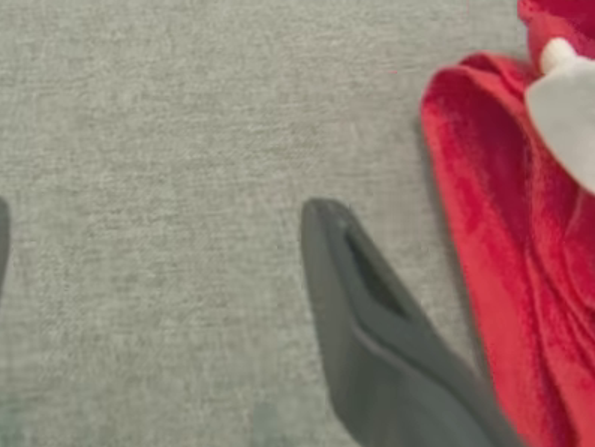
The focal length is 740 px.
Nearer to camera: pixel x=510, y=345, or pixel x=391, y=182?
pixel x=510, y=345
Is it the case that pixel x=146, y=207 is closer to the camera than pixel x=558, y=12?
yes
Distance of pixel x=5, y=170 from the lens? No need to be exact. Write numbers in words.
sixteen centimetres
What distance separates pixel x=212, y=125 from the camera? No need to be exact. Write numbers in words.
eighteen centimetres
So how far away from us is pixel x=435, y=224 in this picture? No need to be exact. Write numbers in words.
seventeen centimetres
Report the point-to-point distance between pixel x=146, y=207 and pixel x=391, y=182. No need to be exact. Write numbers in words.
six centimetres
